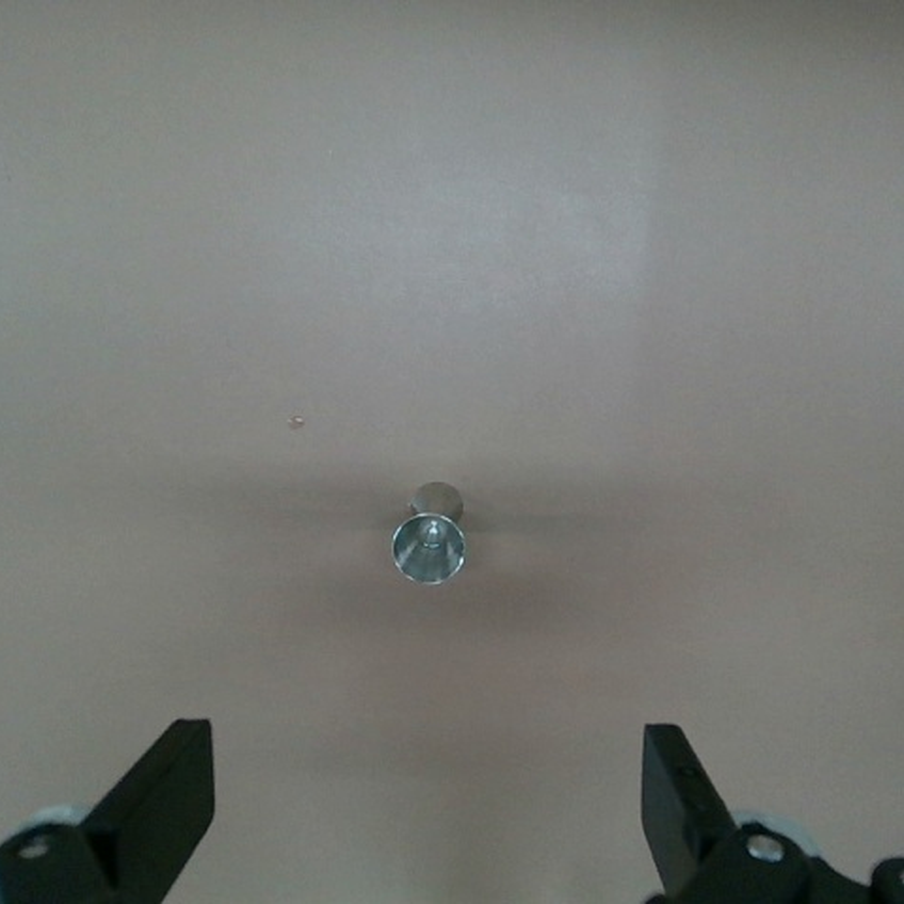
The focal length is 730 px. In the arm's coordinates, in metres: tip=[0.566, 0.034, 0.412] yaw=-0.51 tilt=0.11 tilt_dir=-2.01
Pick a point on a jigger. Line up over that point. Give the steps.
Jigger: at (430, 545)
Spot straight below the gripper: (459, 433)
Gap right in the picture ≈ -0.019 m
Gap up in the picture ≈ -0.056 m
Picture right, in the arm's axes = (cos(yaw), sin(yaw)) = (cos(-0.51), sin(-0.51)) = (0.873, -0.488)
Picture up, in the arm's axes = (-sin(yaw), cos(yaw)) = (0.488, 0.873)
Move = gap right × picture right + gap up × picture up = -0.019 × (0.873, -0.488) + (-0.056) × (0.488, 0.873) = (-0.044, -0.040) m
New position = tip + move = (0.566, 0.034) + (-0.044, -0.040) = (0.522, -0.006) m
Length of the move = √((-0.044)² + (-0.040)²) = 0.059 m
Lined up to begin with (within 0.02 m)? 0.059 ≥ 0.02, so no
